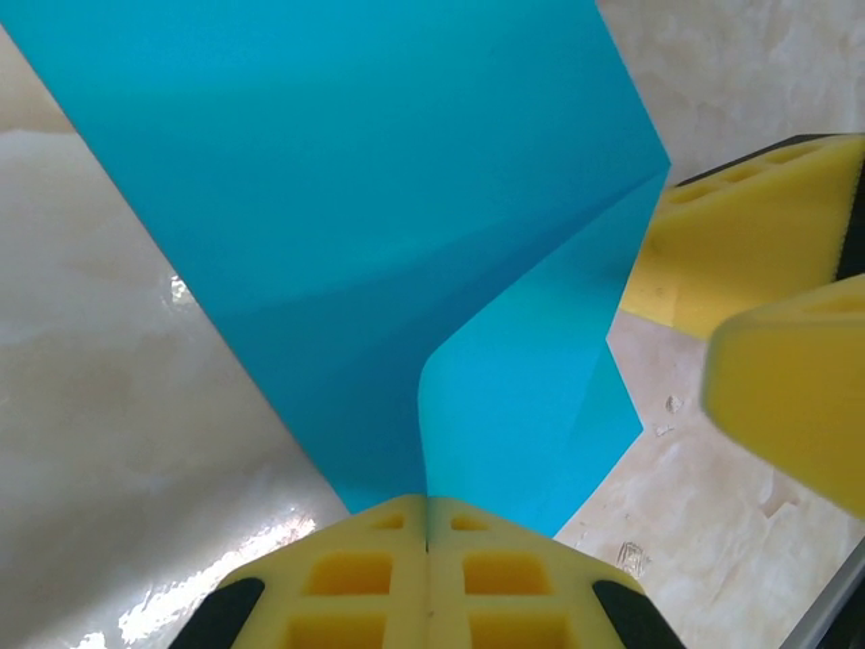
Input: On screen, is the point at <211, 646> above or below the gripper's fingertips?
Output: Below.
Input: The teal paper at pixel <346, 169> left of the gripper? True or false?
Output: True.
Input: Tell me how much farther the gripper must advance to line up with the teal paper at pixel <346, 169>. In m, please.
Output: 0.058
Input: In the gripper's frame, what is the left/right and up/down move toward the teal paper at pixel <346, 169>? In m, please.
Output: left: 0.019; up: 0.051
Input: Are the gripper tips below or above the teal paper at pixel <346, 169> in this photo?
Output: Below.
